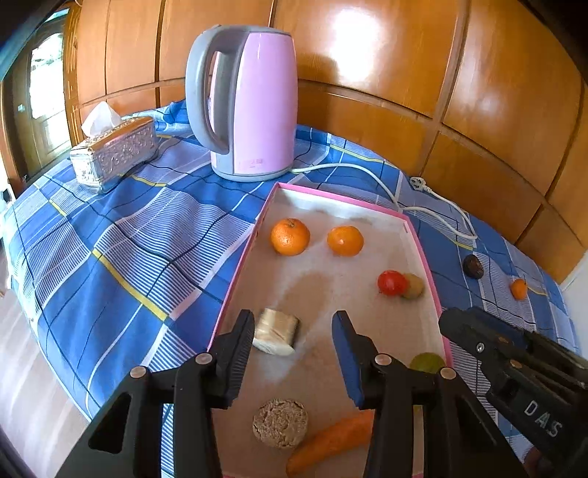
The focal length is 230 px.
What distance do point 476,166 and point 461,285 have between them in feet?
1.02

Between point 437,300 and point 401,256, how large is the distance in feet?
0.28

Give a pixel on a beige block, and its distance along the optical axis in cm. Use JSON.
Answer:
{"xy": [276, 330], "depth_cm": 14.5}

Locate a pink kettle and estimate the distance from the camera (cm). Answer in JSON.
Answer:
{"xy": [250, 102], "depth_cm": 24.3}

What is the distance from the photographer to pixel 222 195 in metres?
0.30

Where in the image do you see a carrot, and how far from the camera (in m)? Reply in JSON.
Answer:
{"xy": [331, 441], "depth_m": 0.103}

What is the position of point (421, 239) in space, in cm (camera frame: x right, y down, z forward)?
(19.3, -2.5, 29.7)

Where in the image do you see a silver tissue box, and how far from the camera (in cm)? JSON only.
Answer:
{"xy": [113, 154], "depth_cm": 27.7}

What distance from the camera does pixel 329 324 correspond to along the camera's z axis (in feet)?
0.61

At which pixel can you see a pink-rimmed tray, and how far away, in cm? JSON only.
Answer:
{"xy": [238, 279], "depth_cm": 17.7}

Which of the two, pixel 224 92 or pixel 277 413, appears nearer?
pixel 277 413

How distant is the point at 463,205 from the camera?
1.380 feet

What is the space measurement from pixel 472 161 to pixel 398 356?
0.46 m

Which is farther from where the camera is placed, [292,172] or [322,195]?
[292,172]

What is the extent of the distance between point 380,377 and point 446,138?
0.50 m

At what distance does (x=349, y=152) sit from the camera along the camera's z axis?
437mm

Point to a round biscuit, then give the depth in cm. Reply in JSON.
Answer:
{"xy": [280, 422], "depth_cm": 10.5}

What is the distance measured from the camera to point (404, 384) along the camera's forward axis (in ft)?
0.20

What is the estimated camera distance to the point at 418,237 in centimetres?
29.8

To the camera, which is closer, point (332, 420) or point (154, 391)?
point (154, 391)

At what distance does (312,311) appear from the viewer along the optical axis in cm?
19.2

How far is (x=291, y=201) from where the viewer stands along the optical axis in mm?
289

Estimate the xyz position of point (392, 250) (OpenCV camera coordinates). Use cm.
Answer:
(12.7, -0.7, 26.6)
